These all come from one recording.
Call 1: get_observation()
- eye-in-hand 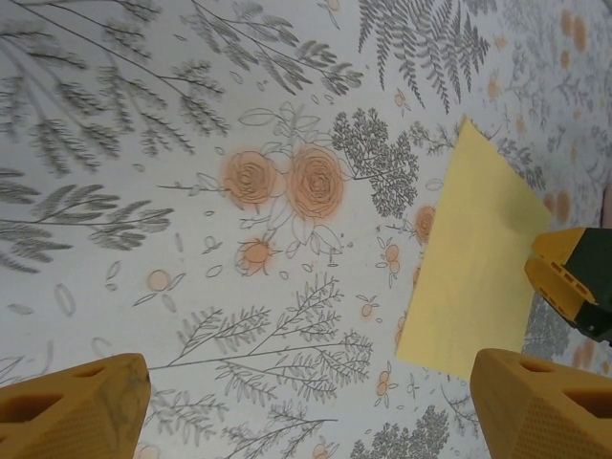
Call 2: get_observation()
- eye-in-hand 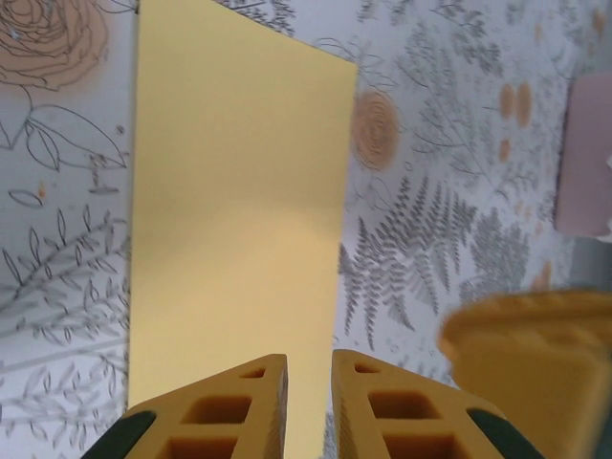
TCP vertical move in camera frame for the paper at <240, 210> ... up
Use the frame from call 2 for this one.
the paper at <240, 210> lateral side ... left
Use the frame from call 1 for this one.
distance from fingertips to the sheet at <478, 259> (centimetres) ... 27
